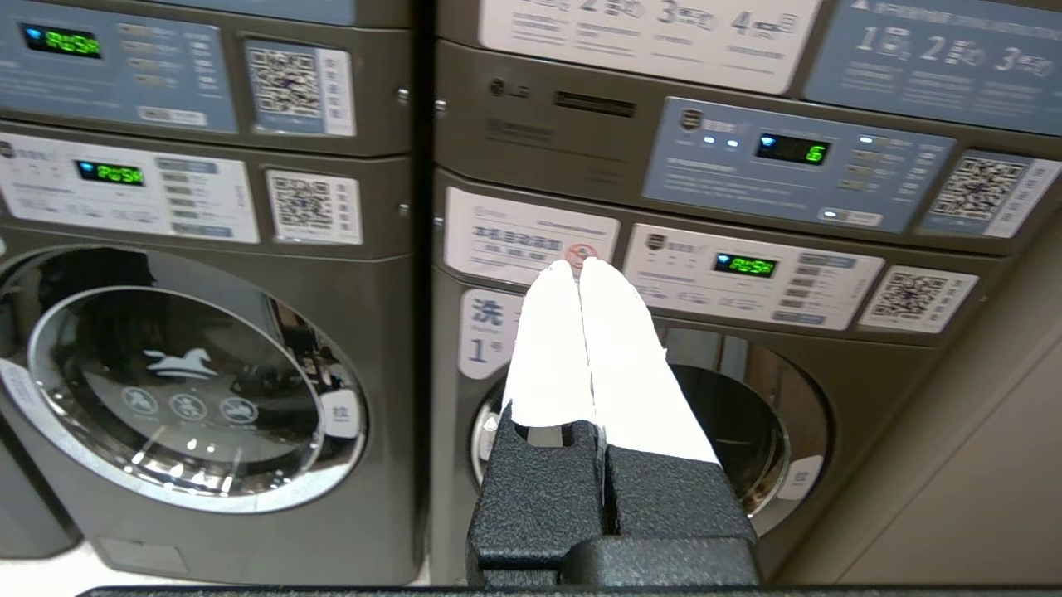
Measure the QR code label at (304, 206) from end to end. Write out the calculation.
Actual size ≈ 9.9 cm
Edges: (272, 205), (359, 209)
Size in the image = √((359 − 272)² + (209 − 205)²) = 87 px
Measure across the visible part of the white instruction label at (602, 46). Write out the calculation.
Actual size ≈ 28.1 cm
Edges: (486, 46), (803, 46)
Size in the image = 803 − 486 = 317 px
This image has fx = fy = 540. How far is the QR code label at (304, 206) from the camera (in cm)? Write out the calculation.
Distance from the camera = focal length × actual size / size in the image = 540 × 9.9 / 87 = 61.4 cm
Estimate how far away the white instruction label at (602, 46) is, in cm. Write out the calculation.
Distance from the camera = focal length × actual size / size in the image = 540 × 28.1 / 317 = 47.9 cm
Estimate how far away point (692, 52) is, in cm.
48.0
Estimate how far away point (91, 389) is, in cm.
82.0
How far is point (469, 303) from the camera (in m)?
0.67
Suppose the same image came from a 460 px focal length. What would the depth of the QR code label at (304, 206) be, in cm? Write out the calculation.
Distance from the camera = focal length × actual size / size in the image = 460 × 9.9 / 87 = 52.3 cm
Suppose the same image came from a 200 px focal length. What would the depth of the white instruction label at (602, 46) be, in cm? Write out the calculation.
Distance from the camera = focal length × actual size / size in the image = 200 × 28.1 / 317 = 17.7 cm
